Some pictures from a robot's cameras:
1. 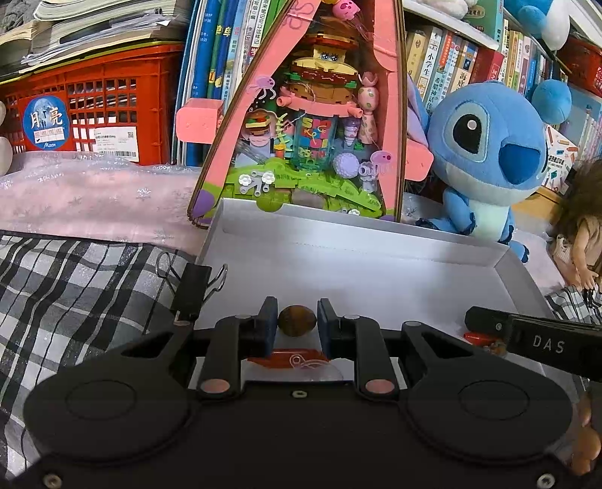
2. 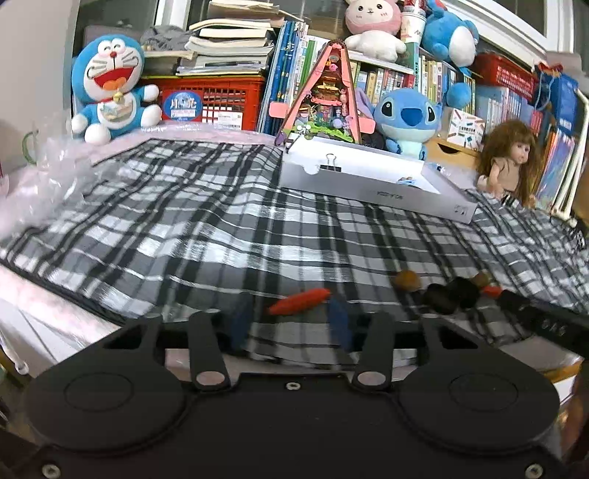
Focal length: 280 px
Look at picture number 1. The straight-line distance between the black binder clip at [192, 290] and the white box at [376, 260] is 15 centimetres.
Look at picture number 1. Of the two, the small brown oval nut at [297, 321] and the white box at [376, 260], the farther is the white box.
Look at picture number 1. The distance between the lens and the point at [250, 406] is 5 centimetres.
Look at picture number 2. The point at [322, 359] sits 15 centimetres from the camera.
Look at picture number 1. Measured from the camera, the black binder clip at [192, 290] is 14 centimetres away.
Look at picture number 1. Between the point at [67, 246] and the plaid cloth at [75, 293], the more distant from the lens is the point at [67, 246].
